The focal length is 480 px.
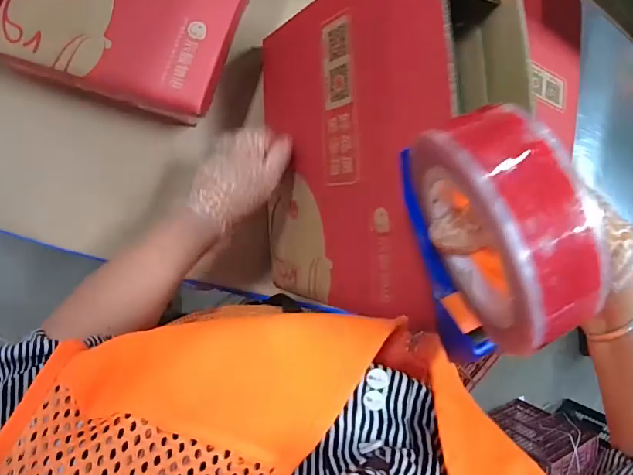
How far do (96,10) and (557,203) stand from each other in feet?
1.559

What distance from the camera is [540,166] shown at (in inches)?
6.83

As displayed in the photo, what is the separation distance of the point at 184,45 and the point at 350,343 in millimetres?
358

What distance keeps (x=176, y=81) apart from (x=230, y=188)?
13.7 cm

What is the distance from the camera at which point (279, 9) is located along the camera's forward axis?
58.5 centimetres

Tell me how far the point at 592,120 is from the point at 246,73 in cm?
66.5

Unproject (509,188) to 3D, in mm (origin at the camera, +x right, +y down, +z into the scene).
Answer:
(75, -19, 173)

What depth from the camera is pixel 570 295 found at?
0.176 meters

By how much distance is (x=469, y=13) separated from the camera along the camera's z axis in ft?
1.268

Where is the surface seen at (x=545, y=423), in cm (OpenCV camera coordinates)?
(82.2, 70.0, 149.6)

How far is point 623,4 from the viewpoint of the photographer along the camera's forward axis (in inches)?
21.63

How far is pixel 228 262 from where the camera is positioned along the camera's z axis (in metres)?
0.583

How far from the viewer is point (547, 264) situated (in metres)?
0.170

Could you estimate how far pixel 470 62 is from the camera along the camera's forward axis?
40.3 centimetres

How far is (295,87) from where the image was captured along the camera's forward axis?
0.495m

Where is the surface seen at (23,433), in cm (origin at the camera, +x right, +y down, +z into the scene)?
(-13.0, 8.8, 16.7)
